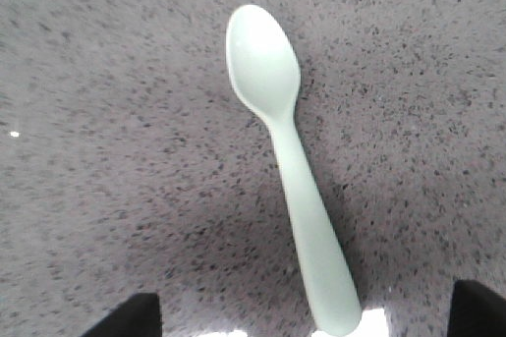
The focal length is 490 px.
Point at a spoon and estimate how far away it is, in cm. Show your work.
Position in the image: (262, 67)
Endpoints: (246, 4), (331, 334)
Size in the image = sqrt((331 - 246)^2 + (334 - 4)^2) = 341 px
Real size: about 15.8 cm
Distance from the camera = focal length * real size / size in the image = 490 * 15.8 / 341 = 22.7 cm
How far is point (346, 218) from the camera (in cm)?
23.5
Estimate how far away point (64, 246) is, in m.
0.23
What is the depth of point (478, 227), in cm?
23.8
